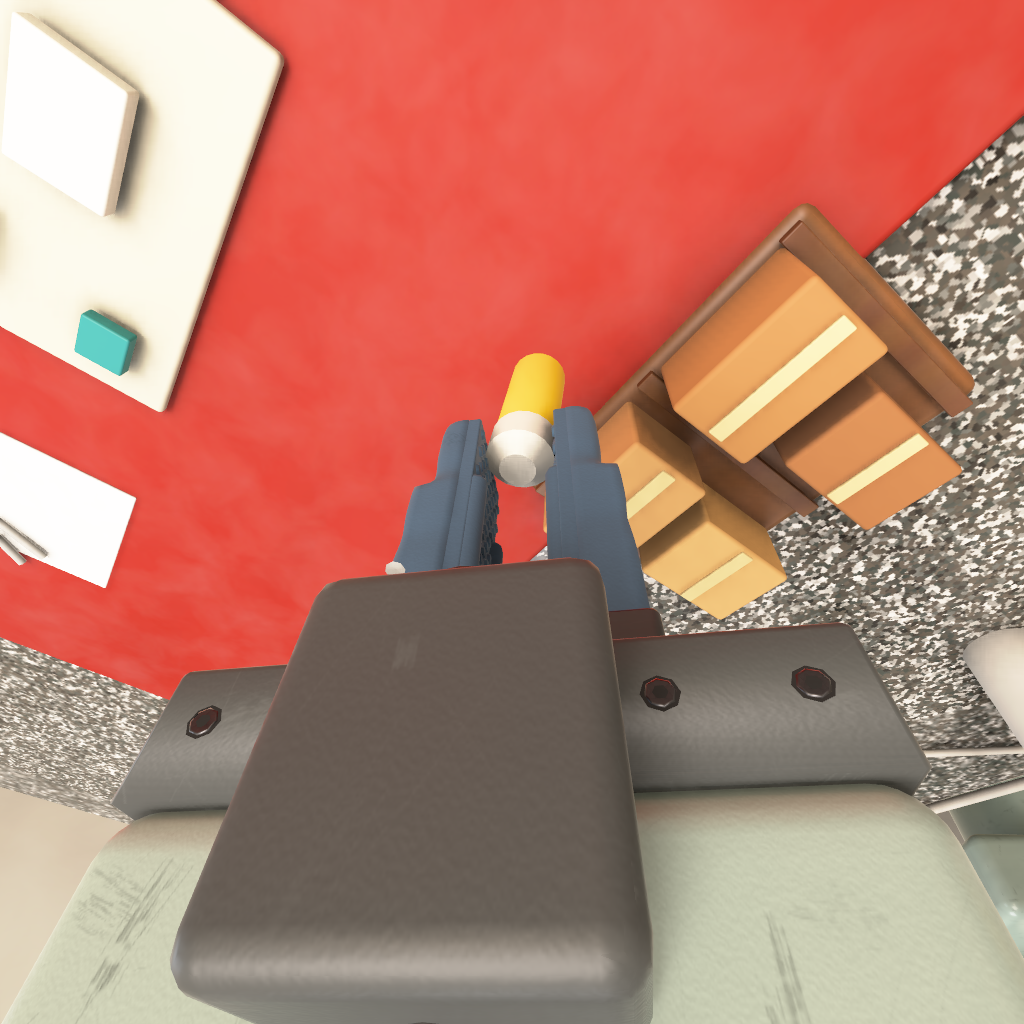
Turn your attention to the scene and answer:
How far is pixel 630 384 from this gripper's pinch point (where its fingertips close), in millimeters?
185

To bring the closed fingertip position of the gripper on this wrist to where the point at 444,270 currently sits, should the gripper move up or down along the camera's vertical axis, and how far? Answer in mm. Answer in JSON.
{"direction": "up", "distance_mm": 112}

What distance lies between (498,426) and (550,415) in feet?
0.055

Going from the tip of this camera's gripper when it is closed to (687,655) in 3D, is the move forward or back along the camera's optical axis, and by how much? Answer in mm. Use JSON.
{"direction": "back", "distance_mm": 87}

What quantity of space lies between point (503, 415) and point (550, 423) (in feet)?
0.045

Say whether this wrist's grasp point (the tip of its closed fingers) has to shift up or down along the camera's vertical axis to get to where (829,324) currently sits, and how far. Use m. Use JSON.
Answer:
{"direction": "up", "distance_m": 0.066}

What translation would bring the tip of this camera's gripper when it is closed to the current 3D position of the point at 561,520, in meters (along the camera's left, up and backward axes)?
(-0.007, -0.018, 0.047)

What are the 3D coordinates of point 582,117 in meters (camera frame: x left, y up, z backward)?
(-0.032, 0.177, -0.243)

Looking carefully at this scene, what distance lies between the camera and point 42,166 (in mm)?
251

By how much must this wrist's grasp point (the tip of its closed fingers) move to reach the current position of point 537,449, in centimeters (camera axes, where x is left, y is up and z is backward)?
(-0.3, 0.0, 1.5)

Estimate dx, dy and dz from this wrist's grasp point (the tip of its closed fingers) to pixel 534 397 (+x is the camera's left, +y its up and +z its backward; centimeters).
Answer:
(-0.3, 1.7, 0.0)

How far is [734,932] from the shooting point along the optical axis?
0.047m

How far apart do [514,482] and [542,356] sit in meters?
0.054

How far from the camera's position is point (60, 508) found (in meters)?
0.420

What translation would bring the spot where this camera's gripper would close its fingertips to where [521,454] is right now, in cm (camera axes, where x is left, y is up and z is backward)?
(0.1, -0.2, 1.6)

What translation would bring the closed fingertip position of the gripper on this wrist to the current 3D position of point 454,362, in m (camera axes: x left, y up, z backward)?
(0.038, 0.072, -0.164)

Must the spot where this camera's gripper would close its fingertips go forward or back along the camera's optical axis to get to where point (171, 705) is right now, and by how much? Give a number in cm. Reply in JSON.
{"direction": "back", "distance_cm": 8.0}

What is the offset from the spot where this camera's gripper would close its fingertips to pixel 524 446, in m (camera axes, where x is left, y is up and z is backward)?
(0.000, 0.001, 0.016)

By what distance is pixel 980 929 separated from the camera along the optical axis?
1.77 inches

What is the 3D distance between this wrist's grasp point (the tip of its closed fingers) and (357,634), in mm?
110
